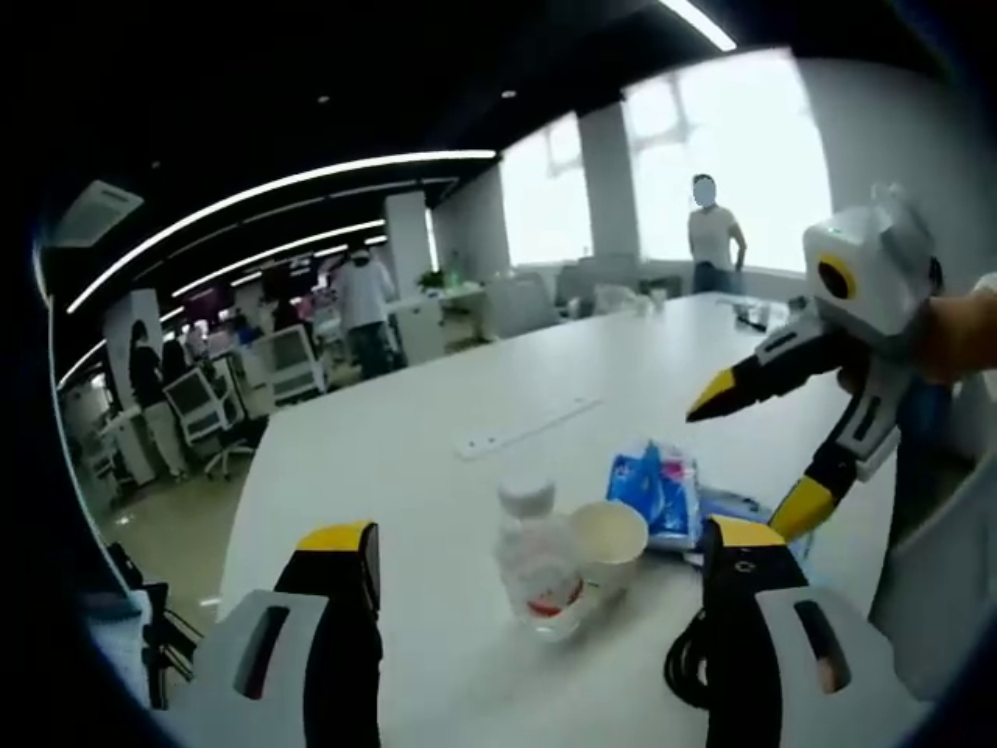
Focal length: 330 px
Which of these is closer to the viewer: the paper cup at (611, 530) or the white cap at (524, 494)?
the white cap
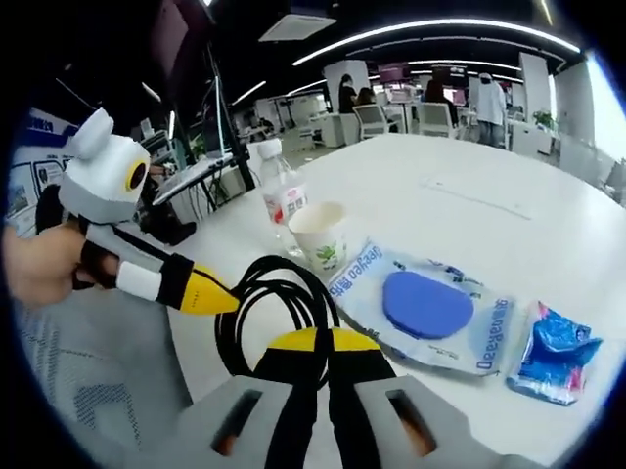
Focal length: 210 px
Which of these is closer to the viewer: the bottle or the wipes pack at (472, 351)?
the wipes pack
